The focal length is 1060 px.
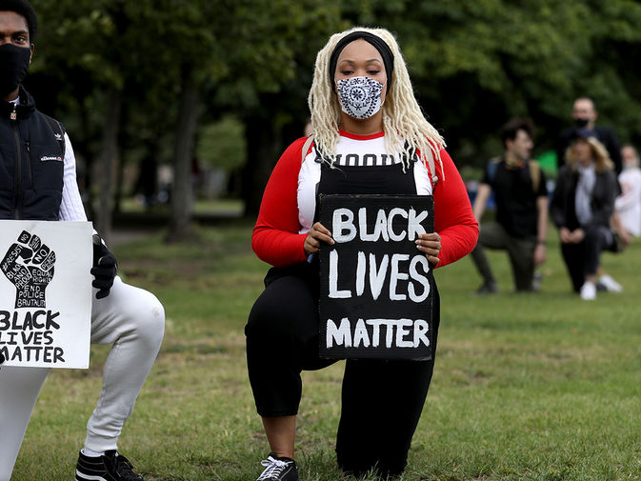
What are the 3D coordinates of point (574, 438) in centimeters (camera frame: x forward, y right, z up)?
(523, 125, -98)

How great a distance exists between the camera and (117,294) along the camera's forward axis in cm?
402

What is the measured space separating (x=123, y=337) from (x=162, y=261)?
13.5m

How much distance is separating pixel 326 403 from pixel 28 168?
2.85 meters

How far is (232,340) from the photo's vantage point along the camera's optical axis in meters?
8.79

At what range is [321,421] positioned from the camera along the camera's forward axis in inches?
224

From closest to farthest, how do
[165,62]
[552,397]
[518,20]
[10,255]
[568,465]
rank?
[10,255], [568,465], [552,397], [165,62], [518,20]

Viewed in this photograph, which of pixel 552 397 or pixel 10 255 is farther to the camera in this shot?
pixel 552 397

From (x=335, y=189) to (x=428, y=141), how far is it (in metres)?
0.45

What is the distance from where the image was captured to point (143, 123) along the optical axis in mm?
39403

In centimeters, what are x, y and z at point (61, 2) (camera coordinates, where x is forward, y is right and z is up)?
(1311, -322, 296)

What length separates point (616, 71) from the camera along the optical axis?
34025 millimetres

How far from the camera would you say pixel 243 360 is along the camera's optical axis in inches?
307

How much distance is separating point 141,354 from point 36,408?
2399mm

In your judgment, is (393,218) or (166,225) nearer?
(393,218)

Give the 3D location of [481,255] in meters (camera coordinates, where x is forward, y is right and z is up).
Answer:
(12.33, 1.87, -0.18)

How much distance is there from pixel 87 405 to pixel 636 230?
14.5 meters

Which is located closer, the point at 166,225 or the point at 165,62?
the point at 165,62

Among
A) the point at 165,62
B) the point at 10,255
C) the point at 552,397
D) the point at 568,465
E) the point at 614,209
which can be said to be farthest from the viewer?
the point at 165,62

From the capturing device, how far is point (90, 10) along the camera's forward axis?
13511 mm

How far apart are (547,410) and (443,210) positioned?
2.14 m

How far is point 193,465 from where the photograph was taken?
15.9 feet

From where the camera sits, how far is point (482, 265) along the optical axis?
40.7 feet
